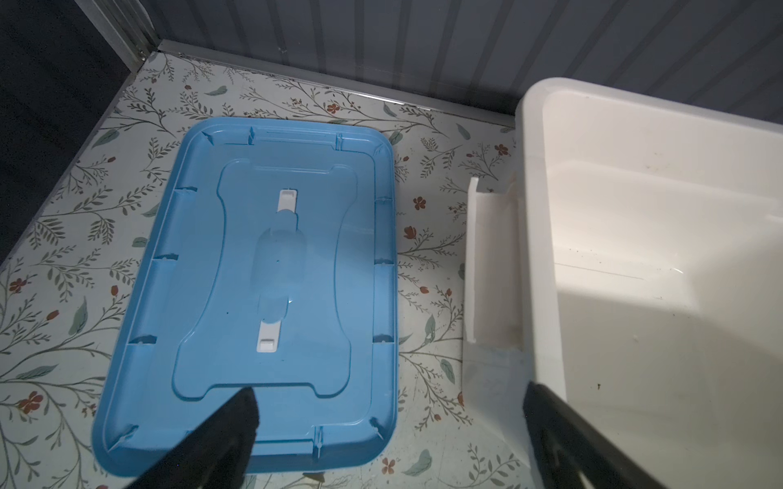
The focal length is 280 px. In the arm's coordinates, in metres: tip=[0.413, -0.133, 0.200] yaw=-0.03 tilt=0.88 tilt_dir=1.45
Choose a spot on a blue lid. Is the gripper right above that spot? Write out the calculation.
Blue lid: at (262, 296)
Spot straight below the gripper: (368, 384)
Gap right in the picture ≈ -0.108 m
Gap up in the picture ≈ 0.076 m
Picture right, in the arm's axes = (cos(yaw), sin(yaw)) = (cos(-0.03), sin(-0.03)) = (1.000, -0.030)
Picture up, in the arm's axes = (-sin(yaw), cos(yaw)) = (0.030, 1.000)
Move = gap right × picture right + gap up × picture up = -0.108 × (1.000, -0.030) + 0.076 × (0.030, 1.000) = (-0.106, 0.079) m
Target = tip + move = (0.413, -0.133) + (-0.106, 0.079) = (0.307, -0.054) m
Distance to move = √((-0.106)² + 0.079²) = 0.132 m
Lined up (within 0.02 m)? 0.132 ≥ 0.02, so no
